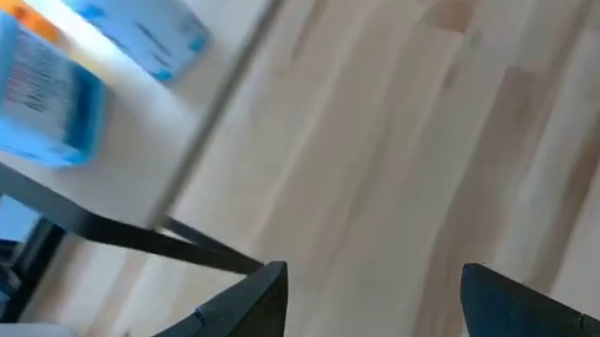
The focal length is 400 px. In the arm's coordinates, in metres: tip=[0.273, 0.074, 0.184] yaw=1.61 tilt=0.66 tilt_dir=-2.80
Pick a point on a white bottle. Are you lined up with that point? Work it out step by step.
White bottle: at (25, 97)
Where the gripper would land if lowered straight down: (421, 310)
Offset right in the image ≈ -0.151 m
Offset up in the image ≈ 0.082 m
Image right, in the arm's axes = (cos(yaw), sin(yaw)) = (cos(1.61), sin(1.61)) = (-0.039, 0.999)
Image up, in the arm's axes = (-sin(yaw), cos(yaw)) = (-0.999, -0.039)
Move = offset right * image right + offset up * image up = -0.151 * (-0.039, 0.999) + 0.082 * (-0.999, -0.039) = (-0.076, -0.154) m
New position = tip + move = (0.273, 0.074) + (-0.076, -0.154) = (0.197, -0.080) m
Distance to move = sqrt((-0.076)^2 + (-0.154)^2) = 0.172 m
Lined up (within 0.02 m)? 0.172 >= 0.02, so no
